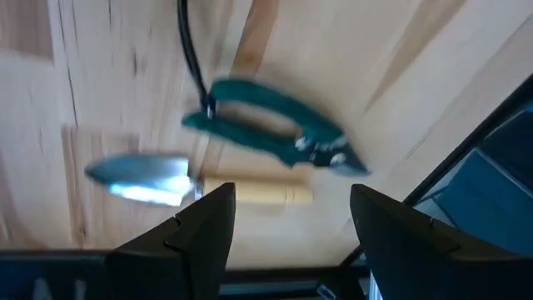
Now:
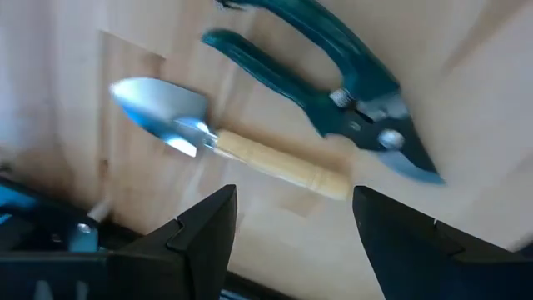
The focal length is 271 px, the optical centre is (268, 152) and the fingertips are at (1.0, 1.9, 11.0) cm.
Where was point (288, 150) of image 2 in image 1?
[262, 180]
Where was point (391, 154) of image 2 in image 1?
[338, 166]
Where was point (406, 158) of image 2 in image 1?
[348, 166]
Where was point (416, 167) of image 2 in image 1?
[353, 169]
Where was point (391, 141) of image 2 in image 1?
[339, 158]
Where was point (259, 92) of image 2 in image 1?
[231, 146]
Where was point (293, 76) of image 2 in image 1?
[263, 133]
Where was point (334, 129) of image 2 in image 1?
[298, 162]
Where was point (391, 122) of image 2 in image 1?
[338, 149]
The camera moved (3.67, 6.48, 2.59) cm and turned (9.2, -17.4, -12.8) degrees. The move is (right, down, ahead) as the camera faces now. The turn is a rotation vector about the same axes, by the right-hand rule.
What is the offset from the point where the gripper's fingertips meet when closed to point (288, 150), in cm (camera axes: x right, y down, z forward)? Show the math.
Match in image 1: (262, 180)
Lens distortion: small
With the camera's turn undone = (262, 180) rotated by (-9.2, 17.4, 12.8) degrees = (335, 234)
Shift in y = 234 - 150 = 84 px
Pixels from centre = 234 - 152 = 82 px
Depth = (focal length × move down - pixels from centre × move ahead) / shift = (271 × 6.48 - 82 × 2.59) / 84 = (1756.08 - 212.38) / 84 = 1543.7 / 84 = 18.4 cm
Right of the camera = (x - centre x) × depth / focal length = (288 - 268) × 18.4 / 271 = 1.4 cm
Down from the camera = (y - centre y) × depth / focal length = (150 - 152) × 18.4 / 271 = -0.1 cm
From the fingertips = (right, down, depth) - fingertips = (1.4, -0.1, 18.4) - (1.0, 1.9, 11.0) = (0.4, -2.0, 7.4) cm
Between the fingers? no
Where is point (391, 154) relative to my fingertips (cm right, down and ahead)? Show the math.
Match in image 1: (338, 166)
Lens distortion: small
With the camera's turn undone = (338, 166) rotated by (-9.2, 17.4, 12.8) degrees = (428, 244)
Shift in y = 244 - 154 = 90 px
Pixels from centre = 244 - 152 = 92 px
Depth = (focal length × move down - pixels from centre × move ahead) / shift = (271 × 6.48 - 92 × 2.59) / 90 = (1756.08 - 238.28) / 90 = 1517.8 / 90 = 16.9 cm
Right of the camera = (x - centre x) × depth / focal length = (391 - 268) × 16.9 / 271 = 7.7 cm
Down from the camera = (y - centre y) × depth / focal length = (154 - 152) × 16.9 / 271 = 0.1 cm
From the fingertips = (right, down, depth) - fingertips = (7.7, 0.1, 16.9) - (1.0, 1.9, 11.0) = (6.7, -1.8, 5.9) cm
Between the fingers? no
